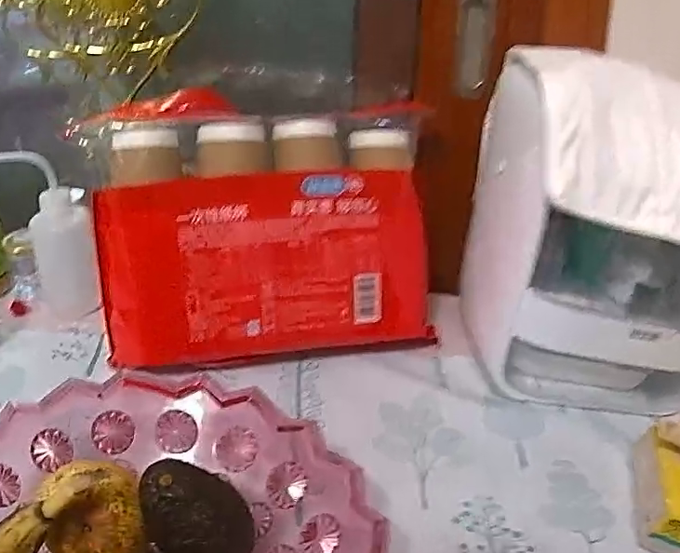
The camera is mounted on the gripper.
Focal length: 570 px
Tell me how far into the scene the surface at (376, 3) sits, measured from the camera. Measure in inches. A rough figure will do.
21 inches

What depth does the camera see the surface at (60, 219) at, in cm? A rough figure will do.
48 centimeters

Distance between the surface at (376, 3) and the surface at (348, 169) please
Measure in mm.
208 millimeters

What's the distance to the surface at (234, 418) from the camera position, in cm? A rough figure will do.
35 centimeters

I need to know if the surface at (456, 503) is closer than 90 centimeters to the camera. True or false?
true

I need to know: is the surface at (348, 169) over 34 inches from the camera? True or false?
false

